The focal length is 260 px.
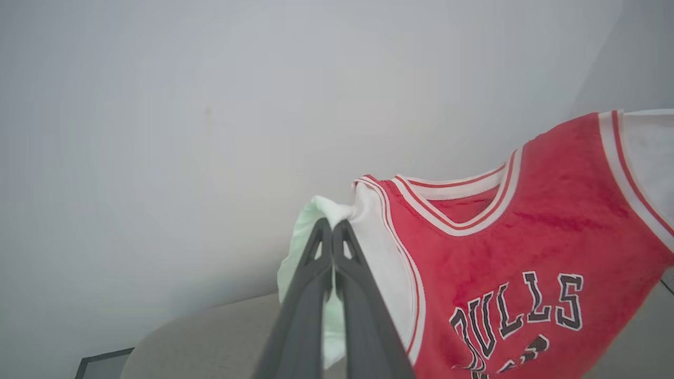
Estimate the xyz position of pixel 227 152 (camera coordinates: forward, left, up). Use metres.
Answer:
(0.424, 0.180, 0.048)

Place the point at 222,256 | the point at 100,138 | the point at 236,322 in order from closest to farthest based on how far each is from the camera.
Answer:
the point at 100,138
the point at 236,322
the point at 222,256

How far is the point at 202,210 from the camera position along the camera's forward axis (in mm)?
488

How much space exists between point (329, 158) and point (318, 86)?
0.135 metres

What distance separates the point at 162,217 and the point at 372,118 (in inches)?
16.71

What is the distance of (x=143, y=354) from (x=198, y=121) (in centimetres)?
38.6

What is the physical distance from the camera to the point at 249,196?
0.493m

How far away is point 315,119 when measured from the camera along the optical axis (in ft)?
1.369

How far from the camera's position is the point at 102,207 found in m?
0.432

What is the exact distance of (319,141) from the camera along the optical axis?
1.465ft

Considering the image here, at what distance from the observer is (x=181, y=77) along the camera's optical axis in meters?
0.337

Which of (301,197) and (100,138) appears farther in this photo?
(301,197)

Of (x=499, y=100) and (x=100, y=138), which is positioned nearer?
(x=100, y=138)

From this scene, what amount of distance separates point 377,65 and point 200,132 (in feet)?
0.944

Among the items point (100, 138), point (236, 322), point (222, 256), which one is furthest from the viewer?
point (222, 256)

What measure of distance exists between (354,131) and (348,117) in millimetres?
29

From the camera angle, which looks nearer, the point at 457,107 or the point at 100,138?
the point at 100,138

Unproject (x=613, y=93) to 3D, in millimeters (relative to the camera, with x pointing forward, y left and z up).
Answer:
(516, -587, 188)

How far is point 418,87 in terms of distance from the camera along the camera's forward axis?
42.2 cm

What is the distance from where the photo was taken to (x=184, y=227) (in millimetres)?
502

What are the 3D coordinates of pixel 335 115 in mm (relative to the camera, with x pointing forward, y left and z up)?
(421, 3, 109)

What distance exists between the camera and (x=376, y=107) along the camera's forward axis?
0.427 metres

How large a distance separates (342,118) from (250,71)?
0.156 m
